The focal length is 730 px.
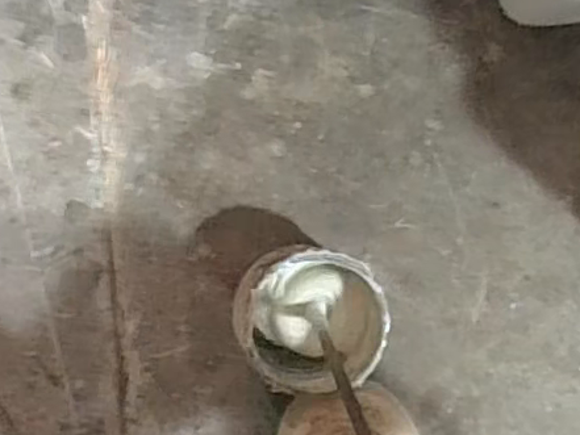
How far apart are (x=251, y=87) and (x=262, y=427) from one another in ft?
0.697

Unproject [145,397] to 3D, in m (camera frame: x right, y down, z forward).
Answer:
(-0.089, 0.111, 0.442)

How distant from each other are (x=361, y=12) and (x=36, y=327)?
27.7 centimetres

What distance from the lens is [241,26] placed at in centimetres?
44.7

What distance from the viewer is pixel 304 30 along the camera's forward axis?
0.455 metres

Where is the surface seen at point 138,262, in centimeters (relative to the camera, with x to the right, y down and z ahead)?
(-9.2, 2.7, 43.9)

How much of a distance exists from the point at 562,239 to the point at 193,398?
10.29 inches

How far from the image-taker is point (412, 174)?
1.544 ft

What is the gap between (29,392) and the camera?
1.400 feet

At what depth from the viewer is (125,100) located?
43.7 centimetres

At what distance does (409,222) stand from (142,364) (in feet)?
0.622

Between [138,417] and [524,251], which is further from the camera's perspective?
[524,251]

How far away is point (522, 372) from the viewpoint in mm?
488

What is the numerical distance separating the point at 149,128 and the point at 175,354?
0.139 meters

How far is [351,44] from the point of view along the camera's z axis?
460 millimetres

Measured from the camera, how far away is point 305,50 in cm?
45.6

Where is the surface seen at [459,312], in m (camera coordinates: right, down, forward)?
(0.109, 0.061, 0.478)

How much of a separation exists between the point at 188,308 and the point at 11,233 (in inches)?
4.52

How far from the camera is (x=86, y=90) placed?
1.410ft

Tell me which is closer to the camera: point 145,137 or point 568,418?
point 145,137
